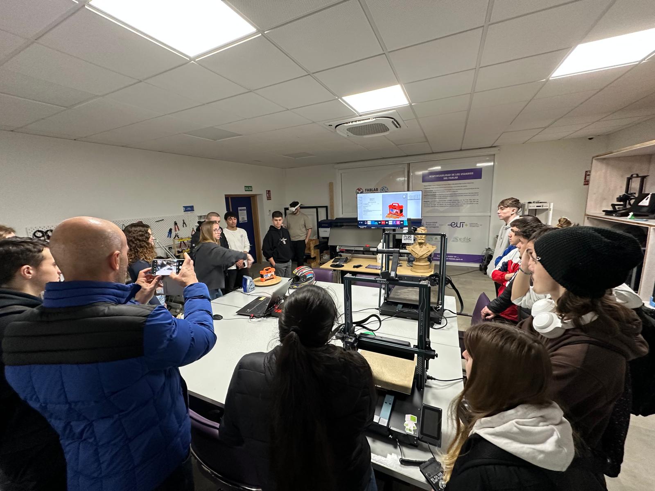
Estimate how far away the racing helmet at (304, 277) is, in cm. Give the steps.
Edges: (291, 279), (315, 279)
Real size ≈ 25.6 cm
Apparent size = 315 − 291 = 24 px
Focal length ≈ 250 px
Depth = focal length × real size ÷ apparent size = 250 × 25.6 ÷ 24 = 266.7 cm
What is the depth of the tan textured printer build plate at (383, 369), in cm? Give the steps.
Edges: (358, 352), (416, 363)
Real size ≈ 26.9 cm
Apparent size = √((416 − 358)² + (363 − 352)²) = 59 px
Depth = focal length × real size ÷ apparent size = 250 × 26.9 ÷ 59 = 114.0 cm
